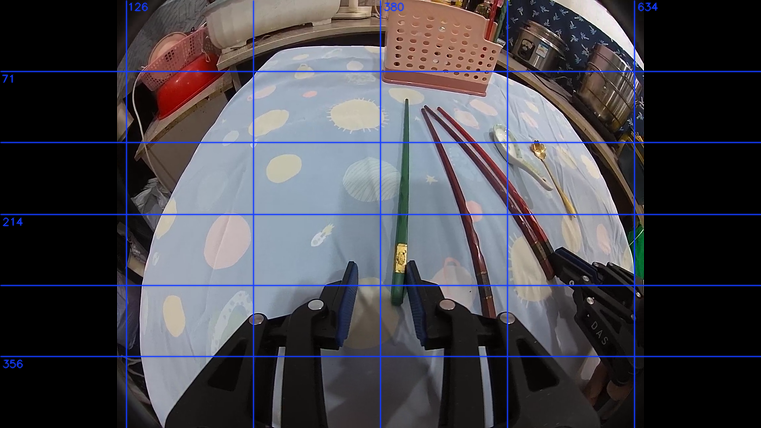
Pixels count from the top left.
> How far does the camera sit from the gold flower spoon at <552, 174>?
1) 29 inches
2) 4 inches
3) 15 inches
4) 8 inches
4
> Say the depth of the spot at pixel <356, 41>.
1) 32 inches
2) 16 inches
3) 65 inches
2
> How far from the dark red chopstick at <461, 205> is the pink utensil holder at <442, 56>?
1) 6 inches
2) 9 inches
2
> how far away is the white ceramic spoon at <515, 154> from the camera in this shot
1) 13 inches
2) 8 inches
2
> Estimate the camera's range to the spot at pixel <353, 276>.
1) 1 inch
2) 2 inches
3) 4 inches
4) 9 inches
3
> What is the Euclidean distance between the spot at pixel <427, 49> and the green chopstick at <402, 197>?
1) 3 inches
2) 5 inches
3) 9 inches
3
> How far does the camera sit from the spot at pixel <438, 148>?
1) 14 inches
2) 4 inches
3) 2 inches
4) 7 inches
4
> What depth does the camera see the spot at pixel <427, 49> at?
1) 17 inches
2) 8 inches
2
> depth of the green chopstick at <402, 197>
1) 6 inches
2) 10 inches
1
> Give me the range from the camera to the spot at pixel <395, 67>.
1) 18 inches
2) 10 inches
2
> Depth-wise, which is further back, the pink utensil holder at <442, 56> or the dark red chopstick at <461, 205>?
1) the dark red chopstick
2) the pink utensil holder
2
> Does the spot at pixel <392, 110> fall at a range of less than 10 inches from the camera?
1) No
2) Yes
2
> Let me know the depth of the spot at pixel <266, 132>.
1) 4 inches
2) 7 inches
2
